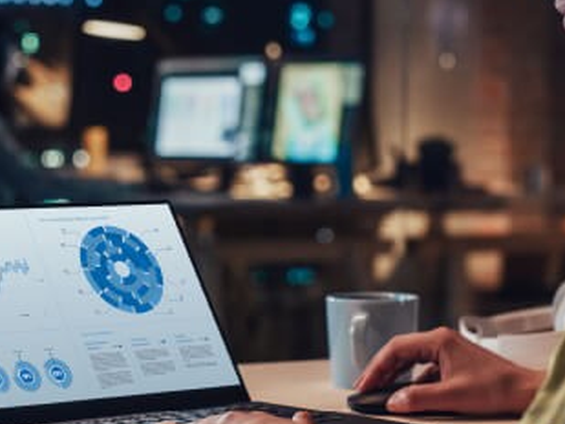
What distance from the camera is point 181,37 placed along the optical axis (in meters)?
7.28

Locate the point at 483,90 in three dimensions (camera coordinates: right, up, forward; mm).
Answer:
(925, 560, 8105)

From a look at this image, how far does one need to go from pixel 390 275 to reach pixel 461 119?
4.39 feet

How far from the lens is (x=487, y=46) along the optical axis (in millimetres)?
8098

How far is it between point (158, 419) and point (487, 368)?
0.34 m

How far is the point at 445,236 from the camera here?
6.87 metres

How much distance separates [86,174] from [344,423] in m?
5.11

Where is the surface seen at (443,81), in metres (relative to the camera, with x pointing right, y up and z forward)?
(0.73, 0.59, 7.96)

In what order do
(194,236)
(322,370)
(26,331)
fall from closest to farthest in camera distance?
(26,331)
(322,370)
(194,236)

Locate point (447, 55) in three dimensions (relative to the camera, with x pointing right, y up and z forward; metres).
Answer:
(0.74, 0.71, 7.96)

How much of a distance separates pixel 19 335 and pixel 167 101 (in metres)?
5.02

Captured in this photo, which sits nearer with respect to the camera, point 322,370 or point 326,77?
point 322,370

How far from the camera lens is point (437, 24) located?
7.91 m

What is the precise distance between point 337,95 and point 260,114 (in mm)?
324

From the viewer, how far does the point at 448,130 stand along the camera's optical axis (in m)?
7.99

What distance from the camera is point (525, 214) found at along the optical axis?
7755mm

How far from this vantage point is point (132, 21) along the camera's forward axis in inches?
274

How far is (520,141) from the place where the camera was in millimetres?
8212

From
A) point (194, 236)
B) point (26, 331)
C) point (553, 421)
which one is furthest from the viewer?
point (194, 236)

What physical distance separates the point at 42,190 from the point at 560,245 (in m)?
2.39

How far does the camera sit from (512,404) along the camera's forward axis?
1746 mm

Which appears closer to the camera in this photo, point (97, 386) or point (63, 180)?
point (97, 386)
